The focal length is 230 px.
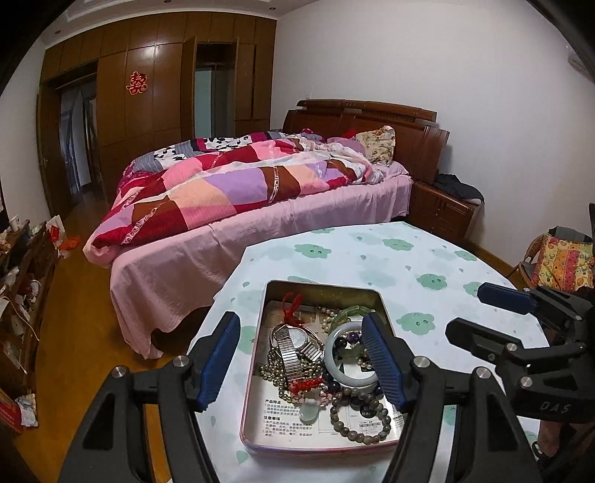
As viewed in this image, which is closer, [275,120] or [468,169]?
[468,169]

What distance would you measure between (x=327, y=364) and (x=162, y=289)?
0.72 m

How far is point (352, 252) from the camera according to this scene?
0.43 m

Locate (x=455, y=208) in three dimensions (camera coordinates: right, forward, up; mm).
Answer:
(1094, 1321, 336)

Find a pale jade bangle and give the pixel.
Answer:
[344,366]

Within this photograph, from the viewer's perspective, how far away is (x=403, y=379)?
0.07 metres

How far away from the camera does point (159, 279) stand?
2.263 ft

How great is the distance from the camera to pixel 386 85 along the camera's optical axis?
1644mm

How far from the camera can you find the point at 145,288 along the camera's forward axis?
2.148 ft

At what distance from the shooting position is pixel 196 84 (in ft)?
8.77

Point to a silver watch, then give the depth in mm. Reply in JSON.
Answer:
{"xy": [295, 343], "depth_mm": 247}

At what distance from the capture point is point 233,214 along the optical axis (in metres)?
0.85

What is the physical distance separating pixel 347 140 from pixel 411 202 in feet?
2.29

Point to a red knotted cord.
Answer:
(289, 318)

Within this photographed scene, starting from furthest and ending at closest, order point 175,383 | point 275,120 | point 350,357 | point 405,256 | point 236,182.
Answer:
point 275,120, point 236,182, point 405,256, point 350,357, point 175,383

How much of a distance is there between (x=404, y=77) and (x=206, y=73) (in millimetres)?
3121

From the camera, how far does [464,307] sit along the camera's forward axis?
31.5cm

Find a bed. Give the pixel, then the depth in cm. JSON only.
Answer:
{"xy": [241, 193], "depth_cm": 87.7}

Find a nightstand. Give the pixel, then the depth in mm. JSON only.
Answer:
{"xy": [442, 208], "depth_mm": 1404}

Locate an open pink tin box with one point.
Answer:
(256, 371)

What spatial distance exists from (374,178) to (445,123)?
965mm

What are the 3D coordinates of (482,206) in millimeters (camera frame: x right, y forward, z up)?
(1502, 1406, 413)

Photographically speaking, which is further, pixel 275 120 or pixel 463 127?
pixel 275 120
